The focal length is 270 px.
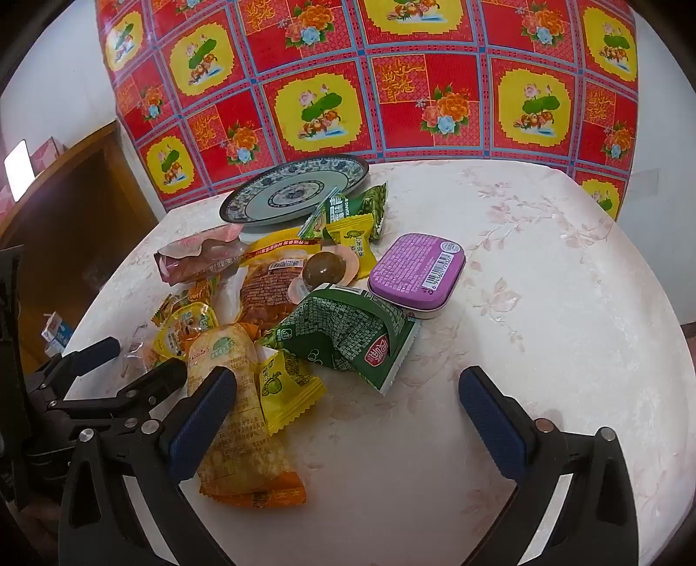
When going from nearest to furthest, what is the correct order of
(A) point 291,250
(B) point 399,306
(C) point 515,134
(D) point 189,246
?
1. (B) point 399,306
2. (D) point 189,246
3. (A) point 291,250
4. (C) point 515,134

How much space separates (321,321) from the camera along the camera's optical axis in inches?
4.45

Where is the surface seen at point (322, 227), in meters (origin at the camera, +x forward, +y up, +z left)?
(0.192, 0.047, 0.020)

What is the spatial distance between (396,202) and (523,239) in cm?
11.9

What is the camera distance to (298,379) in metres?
0.11

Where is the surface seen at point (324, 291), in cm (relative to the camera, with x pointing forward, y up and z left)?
(11.8, 0.0, 1.1)

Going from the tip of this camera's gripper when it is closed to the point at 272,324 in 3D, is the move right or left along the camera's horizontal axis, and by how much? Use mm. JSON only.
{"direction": "left", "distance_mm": 47}

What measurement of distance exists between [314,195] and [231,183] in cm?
21.5

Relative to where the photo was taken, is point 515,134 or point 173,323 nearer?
point 173,323

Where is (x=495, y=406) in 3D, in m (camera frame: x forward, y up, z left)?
(0.075, -0.039, -0.050)

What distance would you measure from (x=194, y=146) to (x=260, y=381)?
0.42 metres

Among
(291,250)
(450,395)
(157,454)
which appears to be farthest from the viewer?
(291,250)

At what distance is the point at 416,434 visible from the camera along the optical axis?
0.10 metres

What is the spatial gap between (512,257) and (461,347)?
0.08 m

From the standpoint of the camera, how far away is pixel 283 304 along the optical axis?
16.1 centimetres

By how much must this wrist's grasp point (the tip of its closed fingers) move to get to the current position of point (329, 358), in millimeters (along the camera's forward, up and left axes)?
(-8, 6, 10)

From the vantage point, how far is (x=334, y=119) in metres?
0.30

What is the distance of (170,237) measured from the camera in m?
0.31

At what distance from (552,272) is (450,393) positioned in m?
0.11

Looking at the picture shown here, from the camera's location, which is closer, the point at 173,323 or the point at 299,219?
the point at 173,323

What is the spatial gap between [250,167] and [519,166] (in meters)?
0.38

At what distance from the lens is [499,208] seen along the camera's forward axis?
196mm

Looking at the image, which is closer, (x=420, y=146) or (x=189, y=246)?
(x=189, y=246)

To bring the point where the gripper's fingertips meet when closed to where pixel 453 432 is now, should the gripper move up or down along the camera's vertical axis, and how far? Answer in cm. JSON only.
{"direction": "down", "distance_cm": 2.4}

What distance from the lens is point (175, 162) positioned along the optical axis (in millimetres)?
362

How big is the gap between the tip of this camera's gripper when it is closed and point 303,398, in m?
0.03

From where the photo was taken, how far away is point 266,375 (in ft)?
0.37
